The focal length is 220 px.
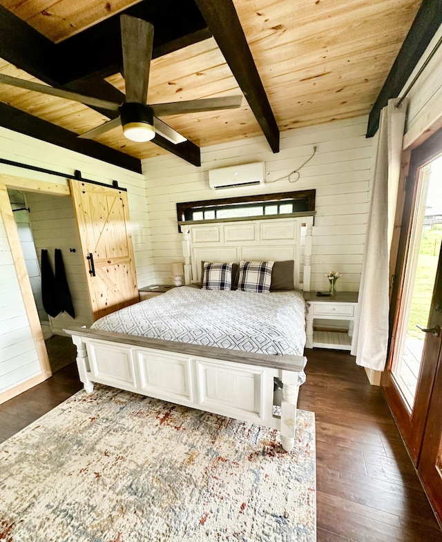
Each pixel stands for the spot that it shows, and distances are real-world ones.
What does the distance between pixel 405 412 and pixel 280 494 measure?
3.45 ft

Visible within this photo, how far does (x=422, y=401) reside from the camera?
1317mm

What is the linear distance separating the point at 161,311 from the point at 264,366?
1175mm

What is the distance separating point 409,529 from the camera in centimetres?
106

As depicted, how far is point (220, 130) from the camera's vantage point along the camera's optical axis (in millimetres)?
2777

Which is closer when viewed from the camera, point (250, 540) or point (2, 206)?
point (250, 540)

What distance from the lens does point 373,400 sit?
190 cm

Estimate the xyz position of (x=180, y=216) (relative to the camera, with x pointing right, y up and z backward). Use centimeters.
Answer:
(-67, 91, -361)

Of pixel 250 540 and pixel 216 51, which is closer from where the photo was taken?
pixel 250 540

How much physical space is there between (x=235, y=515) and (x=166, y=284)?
324 cm

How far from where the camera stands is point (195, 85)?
1.89 metres

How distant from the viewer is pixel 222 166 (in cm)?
324

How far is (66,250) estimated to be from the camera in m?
3.33

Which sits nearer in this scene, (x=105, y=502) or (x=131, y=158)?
(x=105, y=502)

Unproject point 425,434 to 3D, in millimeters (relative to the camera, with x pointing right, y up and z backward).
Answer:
(1192, -956, -1267)

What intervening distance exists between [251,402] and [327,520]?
0.64 meters

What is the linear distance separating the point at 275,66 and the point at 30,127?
2.46 metres

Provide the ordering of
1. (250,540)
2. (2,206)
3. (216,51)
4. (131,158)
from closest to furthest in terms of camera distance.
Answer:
(250,540)
(216,51)
(2,206)
(131,158)

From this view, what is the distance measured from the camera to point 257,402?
150 centimetres

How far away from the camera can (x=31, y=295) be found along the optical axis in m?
2.29

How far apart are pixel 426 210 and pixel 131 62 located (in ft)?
6.76

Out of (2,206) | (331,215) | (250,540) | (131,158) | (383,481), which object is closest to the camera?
(250,540)

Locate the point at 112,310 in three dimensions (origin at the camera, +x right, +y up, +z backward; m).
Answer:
(-1.59, -0.58, -3.20)
